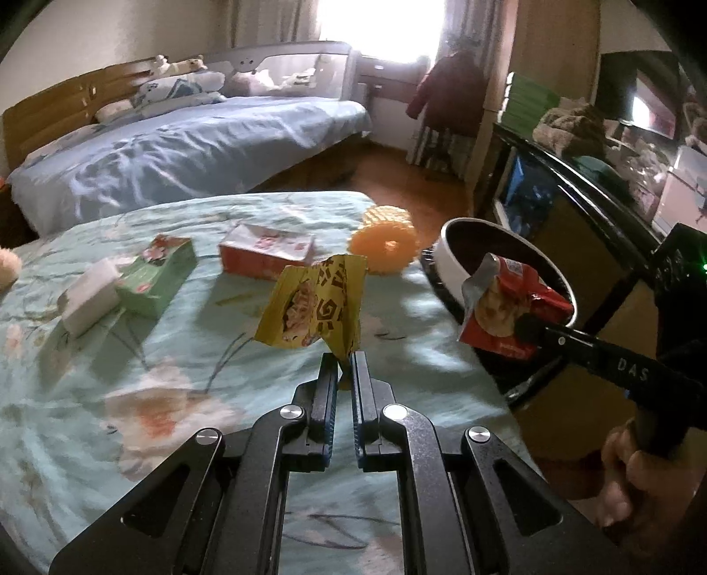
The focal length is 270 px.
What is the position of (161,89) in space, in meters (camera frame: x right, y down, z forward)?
(-1.082, -1.220, 1.036)

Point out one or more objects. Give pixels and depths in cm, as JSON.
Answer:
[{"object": "yellow wrapper", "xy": [316, 308], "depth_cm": 11.6}, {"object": "red box", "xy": [265, 257], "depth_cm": 23.8}]

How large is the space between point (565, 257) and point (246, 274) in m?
0.573

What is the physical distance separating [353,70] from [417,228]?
1.208m

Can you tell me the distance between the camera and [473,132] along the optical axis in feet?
5.457

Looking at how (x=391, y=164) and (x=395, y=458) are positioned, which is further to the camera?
(x=391, y=164)

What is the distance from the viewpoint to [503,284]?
0.149 m

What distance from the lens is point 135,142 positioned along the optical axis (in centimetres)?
42.4

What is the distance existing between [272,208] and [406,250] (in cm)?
20.2

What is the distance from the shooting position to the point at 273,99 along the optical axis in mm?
1403

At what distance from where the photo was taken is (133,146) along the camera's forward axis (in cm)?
41.0

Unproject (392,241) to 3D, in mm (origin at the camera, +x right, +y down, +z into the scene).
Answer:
(49, -46, 251)

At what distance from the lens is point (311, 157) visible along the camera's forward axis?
1.094m

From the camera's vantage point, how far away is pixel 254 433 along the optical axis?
0.224ft

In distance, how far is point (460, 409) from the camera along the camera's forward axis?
0.181m

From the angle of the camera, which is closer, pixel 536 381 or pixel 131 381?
pixel 131 381

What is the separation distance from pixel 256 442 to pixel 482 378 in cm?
20.3
